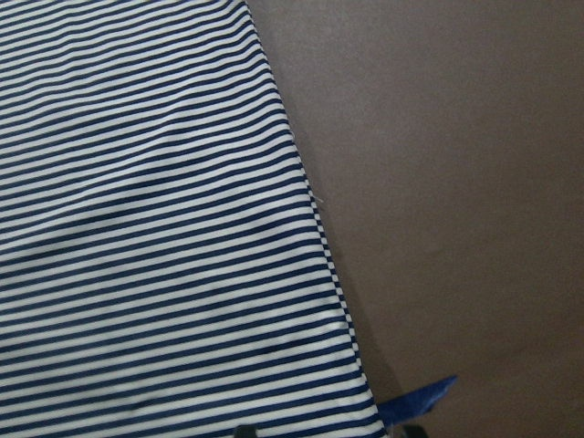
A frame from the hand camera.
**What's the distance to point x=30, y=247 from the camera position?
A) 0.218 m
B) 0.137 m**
A

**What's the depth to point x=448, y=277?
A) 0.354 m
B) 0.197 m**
B

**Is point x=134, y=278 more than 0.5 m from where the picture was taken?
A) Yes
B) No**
B

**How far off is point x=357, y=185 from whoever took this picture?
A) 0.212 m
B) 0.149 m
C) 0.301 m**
A

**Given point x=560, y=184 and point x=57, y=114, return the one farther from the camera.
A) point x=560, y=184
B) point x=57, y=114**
B

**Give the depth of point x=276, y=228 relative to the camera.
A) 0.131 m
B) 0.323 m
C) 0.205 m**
C

